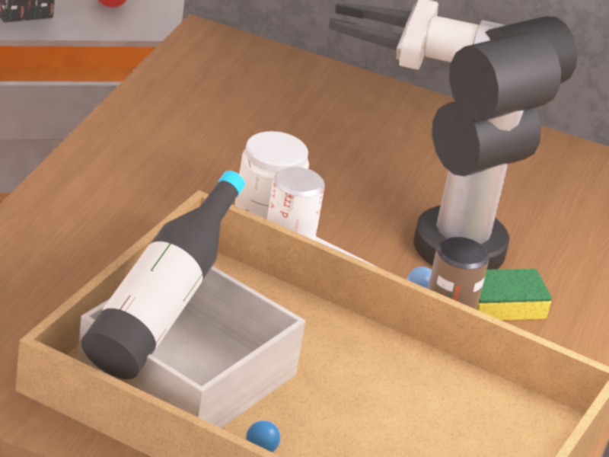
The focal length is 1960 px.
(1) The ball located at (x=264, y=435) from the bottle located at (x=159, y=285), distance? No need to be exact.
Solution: 0.2 m
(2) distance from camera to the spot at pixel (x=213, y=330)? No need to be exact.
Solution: 2.4 m
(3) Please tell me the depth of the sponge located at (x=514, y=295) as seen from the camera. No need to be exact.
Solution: 2.5 m
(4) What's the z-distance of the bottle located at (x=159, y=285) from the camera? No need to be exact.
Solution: 2.3 m
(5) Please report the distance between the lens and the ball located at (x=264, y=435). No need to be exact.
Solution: 2.2 m
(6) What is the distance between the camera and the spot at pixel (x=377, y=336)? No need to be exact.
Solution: 2.5 m
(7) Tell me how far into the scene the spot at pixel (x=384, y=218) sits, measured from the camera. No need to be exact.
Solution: 2.7 m
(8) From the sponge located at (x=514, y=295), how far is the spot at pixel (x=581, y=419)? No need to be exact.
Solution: 0.2 m
